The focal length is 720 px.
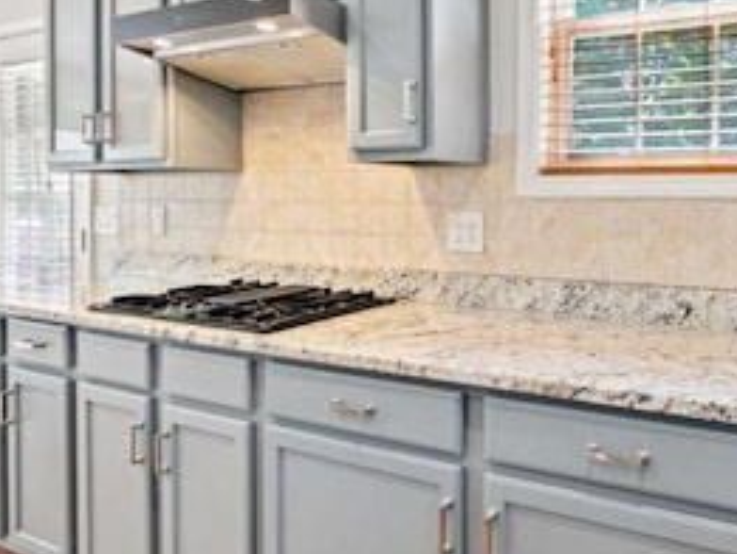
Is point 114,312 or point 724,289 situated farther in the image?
point 114,312

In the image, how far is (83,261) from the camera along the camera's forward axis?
12.1 ft

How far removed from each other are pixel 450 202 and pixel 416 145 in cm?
34

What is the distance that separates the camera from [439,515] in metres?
1.62

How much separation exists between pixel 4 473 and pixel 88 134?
1.19 metres

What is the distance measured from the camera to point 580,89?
2.03 metres

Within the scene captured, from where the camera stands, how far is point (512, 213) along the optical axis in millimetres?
2174

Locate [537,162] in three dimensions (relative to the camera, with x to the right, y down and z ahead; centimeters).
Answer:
(52, -35, 210)

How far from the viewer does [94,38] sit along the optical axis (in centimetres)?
291

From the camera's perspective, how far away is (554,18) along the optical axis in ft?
6.70

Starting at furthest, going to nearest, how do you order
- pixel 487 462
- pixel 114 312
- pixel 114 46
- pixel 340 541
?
pixel 114 46 > pixel 114 312 > pixel 340 541 > pixel 487 462

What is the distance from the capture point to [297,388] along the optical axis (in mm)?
1863

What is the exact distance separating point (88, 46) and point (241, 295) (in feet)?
3.93

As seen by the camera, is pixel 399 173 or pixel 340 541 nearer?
pixel 340 541

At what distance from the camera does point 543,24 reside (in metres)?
2.06

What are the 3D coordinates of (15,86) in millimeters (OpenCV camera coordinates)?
(-1703, -993, 4053)

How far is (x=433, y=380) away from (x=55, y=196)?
2863 millimetres

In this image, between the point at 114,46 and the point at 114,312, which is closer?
the point at 114,312

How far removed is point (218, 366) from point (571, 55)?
1.31 meters

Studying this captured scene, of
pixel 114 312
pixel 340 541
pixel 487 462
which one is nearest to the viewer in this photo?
pixel 487 462

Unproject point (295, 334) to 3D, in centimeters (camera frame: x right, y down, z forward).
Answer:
(-16, 13, 192)

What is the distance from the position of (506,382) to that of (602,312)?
66cm

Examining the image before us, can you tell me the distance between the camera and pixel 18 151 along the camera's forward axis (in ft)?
13.4
